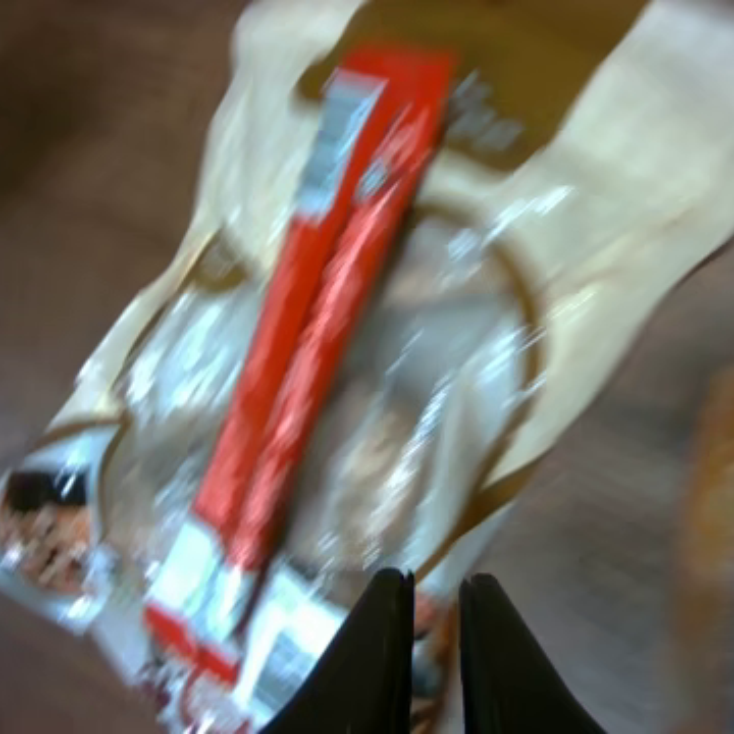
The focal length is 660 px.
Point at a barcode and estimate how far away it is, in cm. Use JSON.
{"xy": [351, 90], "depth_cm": 15.3}
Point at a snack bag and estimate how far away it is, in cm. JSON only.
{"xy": [626, 113], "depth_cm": 14.3}
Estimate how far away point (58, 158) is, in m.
0.255
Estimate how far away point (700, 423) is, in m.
0.148
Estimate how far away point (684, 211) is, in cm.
13.7
